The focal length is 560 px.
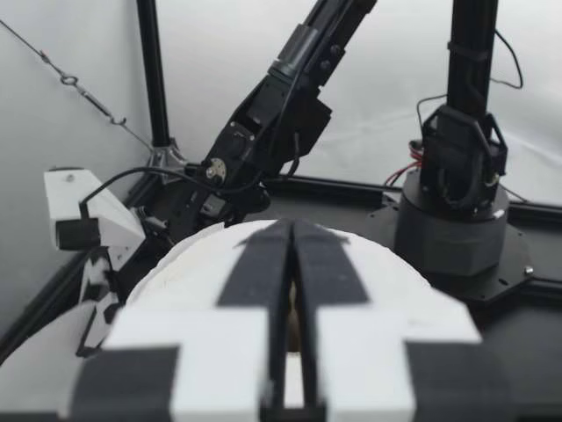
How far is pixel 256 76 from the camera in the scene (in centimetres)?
80.7

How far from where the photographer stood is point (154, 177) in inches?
31.43

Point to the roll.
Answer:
(183,272)

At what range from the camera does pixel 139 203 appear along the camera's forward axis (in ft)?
2.456
